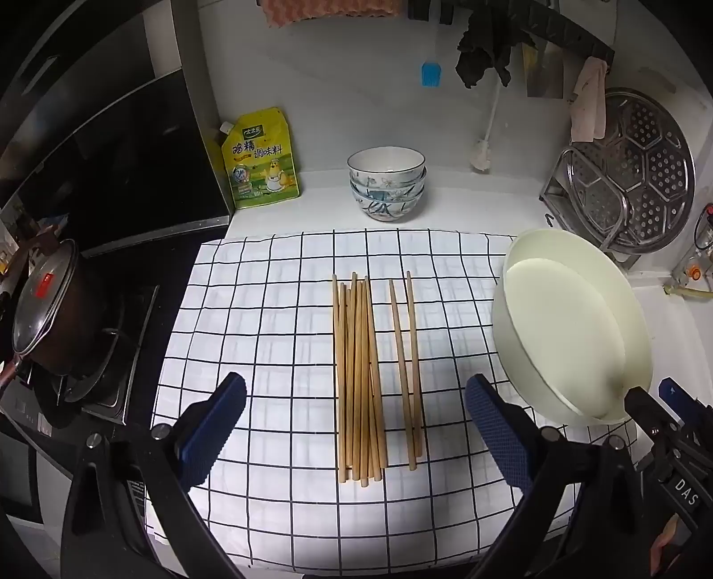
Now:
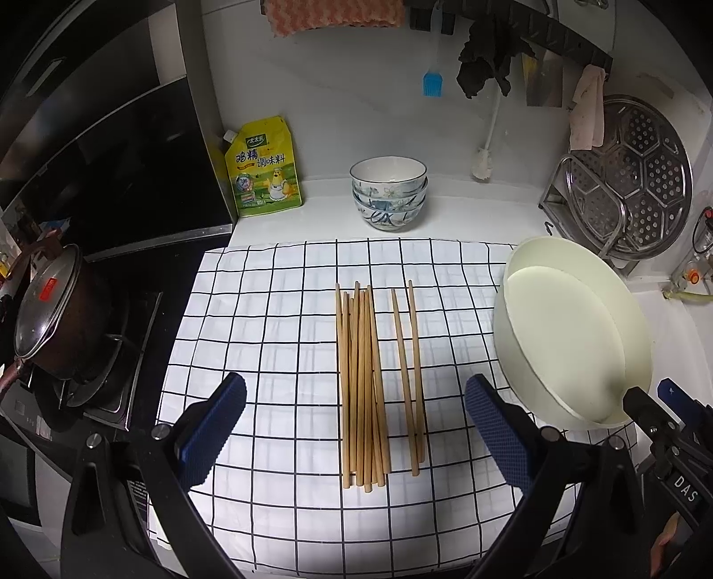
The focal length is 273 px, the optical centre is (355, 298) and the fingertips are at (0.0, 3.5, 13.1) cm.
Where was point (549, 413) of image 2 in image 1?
[548, 407]
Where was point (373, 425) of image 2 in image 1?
[370, 419]
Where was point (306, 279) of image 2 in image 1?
[303, 271]
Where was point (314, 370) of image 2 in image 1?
[310, 362]
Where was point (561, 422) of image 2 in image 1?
[560, 417]
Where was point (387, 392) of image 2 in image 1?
[384, 385]
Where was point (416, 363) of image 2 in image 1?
[414, 355]
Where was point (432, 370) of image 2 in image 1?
[430, 363]
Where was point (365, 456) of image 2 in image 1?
[361, 450]
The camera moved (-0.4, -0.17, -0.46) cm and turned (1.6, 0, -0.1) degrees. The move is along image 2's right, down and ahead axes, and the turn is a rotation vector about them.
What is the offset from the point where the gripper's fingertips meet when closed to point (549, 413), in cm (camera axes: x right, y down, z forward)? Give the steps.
In image 1: (548, 407)
Lens distortion: too large to triangulate
Estimated depth ≈ 21.8 cm
Right of the camera ≈ 20.7 cm
Down from the camera ≈ 12.2 cm
From the fingertips = (right, down, depth) − fingertips = (20.7, 12.2, 21.8) − (0.0, 3.5, 13.1) = (20.7, 8.7, 8.7) cm
Between the fingers? no
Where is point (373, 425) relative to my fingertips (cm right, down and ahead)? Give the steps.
In image 1: (370, 419)
Lens distortion: small
With the camera's turn undone = (370, 419) rotated by (-1.6, 0, 0.1) degrees = (370, 428)
Disparity in x = 370 − 373 = -3 px, too small to triangulate
Estimated depth ≈ 26.3 cm
Right of the camera ≈ 1.9 cm
Down from the camera ≈ 13.2 cm
From the fingertips = (right, down, depth) − fingertips = (1.9, 13.2, 26.3) − (0.0, 3.5, 13.1) = (1.9, 9.7, 13.2) cm
Between the fingers? no
